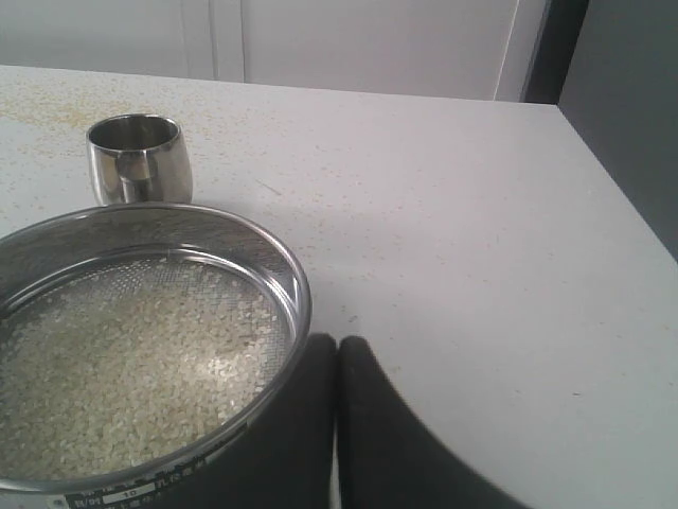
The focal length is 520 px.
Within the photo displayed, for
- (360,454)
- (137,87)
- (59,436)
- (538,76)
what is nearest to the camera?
(360,454)

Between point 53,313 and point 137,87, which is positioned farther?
point 137,87

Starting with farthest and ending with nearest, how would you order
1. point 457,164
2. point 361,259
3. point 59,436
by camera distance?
point 457,164
point 361,259
point 59,436

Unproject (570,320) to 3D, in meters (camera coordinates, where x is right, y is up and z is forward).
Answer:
(0.163, -0.062, 0.369)

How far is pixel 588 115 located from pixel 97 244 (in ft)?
1.914

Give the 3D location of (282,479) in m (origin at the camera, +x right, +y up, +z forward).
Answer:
(-0.007, -0.030, 0.064)

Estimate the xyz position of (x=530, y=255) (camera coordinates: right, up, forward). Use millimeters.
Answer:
(157, -19, 428)

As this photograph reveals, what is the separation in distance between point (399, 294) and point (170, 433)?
7.17 inches

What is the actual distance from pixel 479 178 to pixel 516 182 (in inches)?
1.43

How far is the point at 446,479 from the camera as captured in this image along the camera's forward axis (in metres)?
0.066

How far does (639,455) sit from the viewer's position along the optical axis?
286 mm

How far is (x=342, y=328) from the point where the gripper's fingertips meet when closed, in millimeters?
236

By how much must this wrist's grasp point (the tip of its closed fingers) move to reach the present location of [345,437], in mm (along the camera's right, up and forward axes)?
(2, -2, -33)

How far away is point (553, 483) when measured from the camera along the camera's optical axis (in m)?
0.271

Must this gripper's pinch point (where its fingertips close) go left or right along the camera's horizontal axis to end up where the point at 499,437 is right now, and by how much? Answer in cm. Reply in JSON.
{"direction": "right", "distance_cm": 9.0}

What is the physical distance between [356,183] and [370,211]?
0.049m

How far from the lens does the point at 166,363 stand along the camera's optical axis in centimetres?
31.7

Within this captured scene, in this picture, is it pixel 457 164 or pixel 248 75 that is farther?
pixel 248 75

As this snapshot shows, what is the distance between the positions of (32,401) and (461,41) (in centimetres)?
81.3

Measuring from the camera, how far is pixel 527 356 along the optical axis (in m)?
0.340

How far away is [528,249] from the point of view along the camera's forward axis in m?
0.433

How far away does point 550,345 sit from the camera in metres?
0.350

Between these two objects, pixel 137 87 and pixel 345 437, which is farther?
pixel 137 87

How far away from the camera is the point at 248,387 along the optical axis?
29.6 centimetres

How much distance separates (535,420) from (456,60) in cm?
72.4

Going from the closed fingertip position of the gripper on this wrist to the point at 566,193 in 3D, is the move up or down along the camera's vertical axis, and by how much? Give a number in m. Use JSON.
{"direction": "up", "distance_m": 0.069}

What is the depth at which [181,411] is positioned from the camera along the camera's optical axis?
28.6cm
